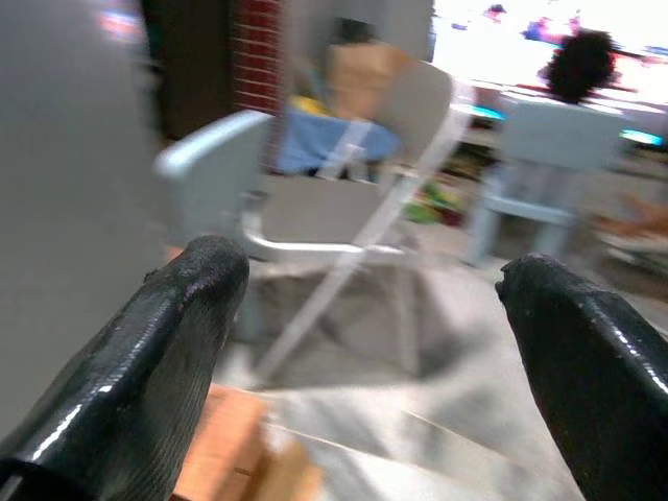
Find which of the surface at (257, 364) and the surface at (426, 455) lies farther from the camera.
the surface at (257, 364)

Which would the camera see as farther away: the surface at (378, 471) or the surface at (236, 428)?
the surface at (378, 471)

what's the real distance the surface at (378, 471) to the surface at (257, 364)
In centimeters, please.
37.7 cm

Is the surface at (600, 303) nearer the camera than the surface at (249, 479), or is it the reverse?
the surface at (600, 303)

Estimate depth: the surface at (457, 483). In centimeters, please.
85.8 cm

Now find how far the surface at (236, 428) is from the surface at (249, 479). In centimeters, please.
10.7 cm

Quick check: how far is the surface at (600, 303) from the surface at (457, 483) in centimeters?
94.0 cm

